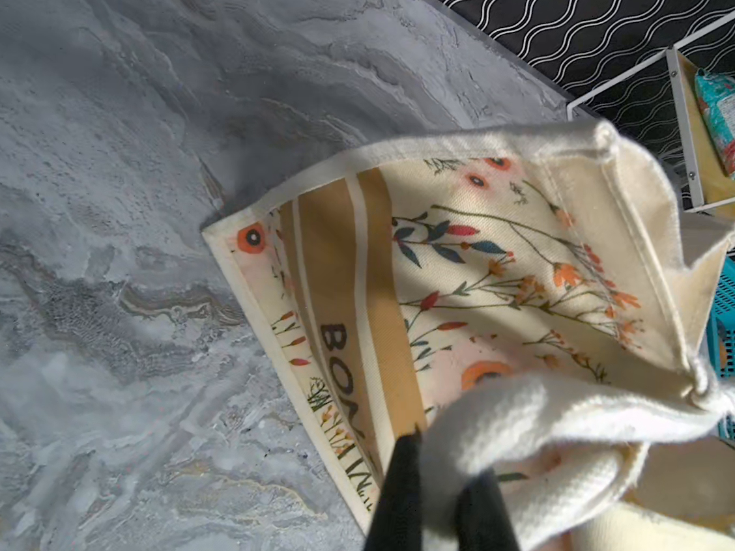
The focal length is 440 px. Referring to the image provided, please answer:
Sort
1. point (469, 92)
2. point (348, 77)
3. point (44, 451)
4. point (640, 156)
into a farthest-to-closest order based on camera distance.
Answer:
point (469, 92)
point (348, 77)
point (44, 451)
point (640, 156)

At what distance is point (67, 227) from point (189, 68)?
0.465 ft

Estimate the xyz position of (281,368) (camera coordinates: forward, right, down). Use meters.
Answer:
(0.351, -0.061, 0.065)

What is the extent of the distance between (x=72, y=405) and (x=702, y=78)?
0.674 metres

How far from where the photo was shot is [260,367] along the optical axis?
34.8 centimetres

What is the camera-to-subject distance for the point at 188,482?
1.032 ft

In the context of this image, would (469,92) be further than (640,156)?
Yes

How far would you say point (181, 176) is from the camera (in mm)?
348

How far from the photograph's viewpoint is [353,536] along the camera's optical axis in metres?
0.352

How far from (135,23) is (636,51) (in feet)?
2.045

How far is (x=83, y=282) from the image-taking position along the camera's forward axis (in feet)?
1.015

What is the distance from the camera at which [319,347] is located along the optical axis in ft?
0.753

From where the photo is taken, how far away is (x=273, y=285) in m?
0.352

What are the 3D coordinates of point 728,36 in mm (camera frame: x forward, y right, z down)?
(526, 514, -320)

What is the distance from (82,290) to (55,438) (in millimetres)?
80

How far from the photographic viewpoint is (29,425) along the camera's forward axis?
28.6cm

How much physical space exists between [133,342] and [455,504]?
0.286m

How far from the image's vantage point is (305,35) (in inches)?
16.66

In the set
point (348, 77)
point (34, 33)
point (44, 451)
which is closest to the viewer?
point (44, 451)

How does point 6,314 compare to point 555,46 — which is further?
point 555,46

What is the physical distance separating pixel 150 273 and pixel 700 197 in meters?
0.548

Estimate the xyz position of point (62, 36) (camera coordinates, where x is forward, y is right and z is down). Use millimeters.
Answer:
(329, -198, -150)

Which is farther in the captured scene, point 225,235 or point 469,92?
point 469,92
